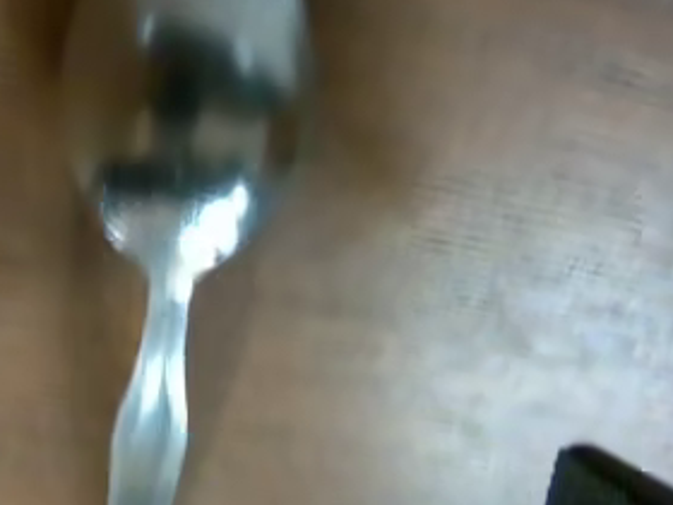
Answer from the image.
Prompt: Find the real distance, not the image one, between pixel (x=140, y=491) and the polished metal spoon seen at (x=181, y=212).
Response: About 6.1 cm.

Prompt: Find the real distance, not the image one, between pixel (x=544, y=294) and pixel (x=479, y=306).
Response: About 1.0 cm.

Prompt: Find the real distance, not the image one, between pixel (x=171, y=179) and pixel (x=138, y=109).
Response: About 0.8 cm.

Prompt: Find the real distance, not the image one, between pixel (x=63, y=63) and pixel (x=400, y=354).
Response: About 6.9 cm.

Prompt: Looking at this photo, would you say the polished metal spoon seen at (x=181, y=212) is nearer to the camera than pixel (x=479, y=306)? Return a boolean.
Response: True

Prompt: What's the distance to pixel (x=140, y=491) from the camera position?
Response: About 12.4 cm.

